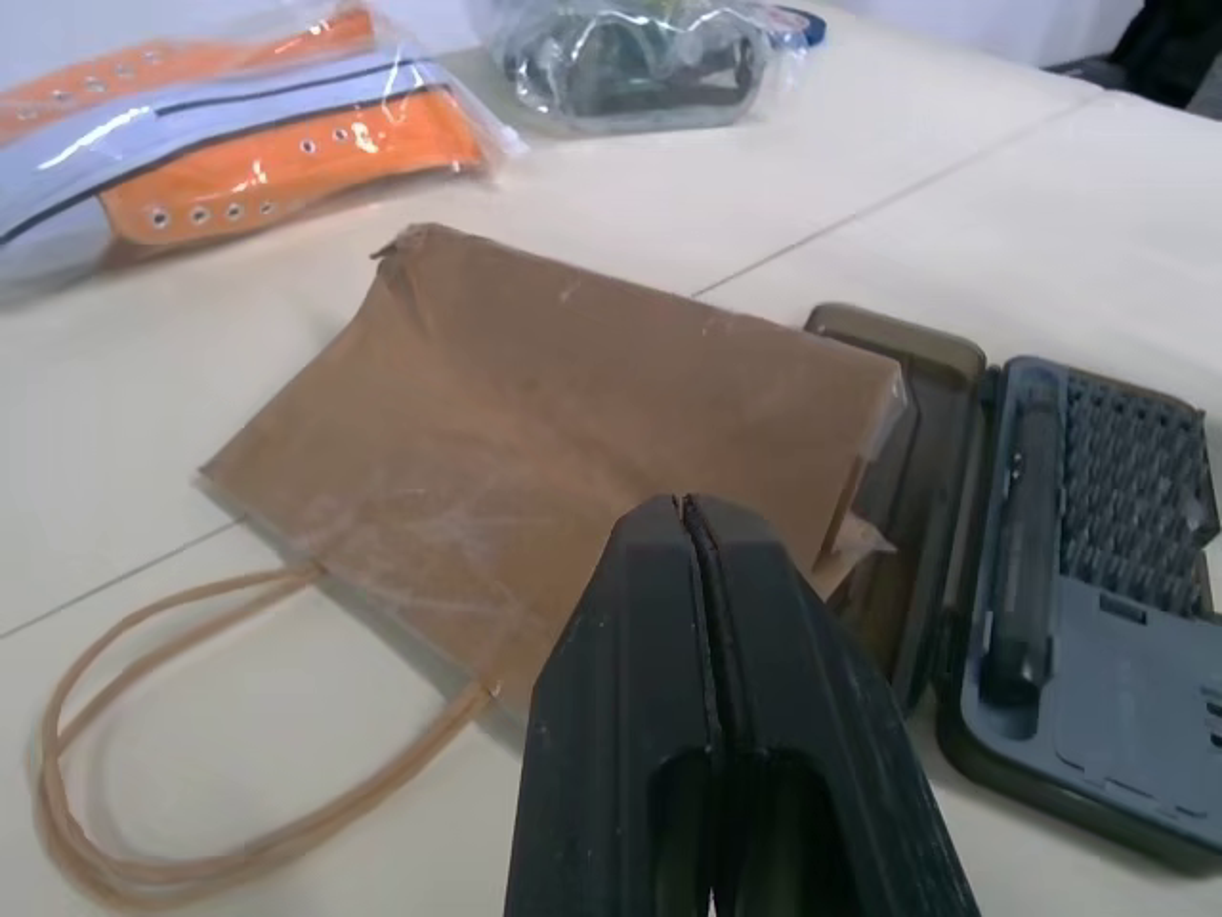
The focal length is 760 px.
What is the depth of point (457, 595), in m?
0.218
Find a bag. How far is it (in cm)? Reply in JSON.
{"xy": [573, 440], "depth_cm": 23.1}
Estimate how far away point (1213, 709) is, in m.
0.204
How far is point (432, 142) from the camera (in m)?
0.397
